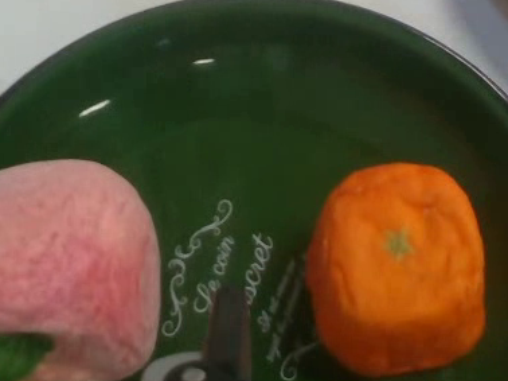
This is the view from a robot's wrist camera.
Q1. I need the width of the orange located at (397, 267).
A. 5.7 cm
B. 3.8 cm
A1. A

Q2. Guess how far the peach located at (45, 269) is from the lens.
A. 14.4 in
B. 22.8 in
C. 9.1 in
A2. C

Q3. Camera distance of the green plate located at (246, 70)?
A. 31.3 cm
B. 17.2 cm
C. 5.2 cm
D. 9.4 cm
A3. A

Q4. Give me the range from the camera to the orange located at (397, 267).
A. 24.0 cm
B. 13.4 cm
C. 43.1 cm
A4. A

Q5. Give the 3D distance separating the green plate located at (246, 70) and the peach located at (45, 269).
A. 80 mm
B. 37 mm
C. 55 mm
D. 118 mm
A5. D

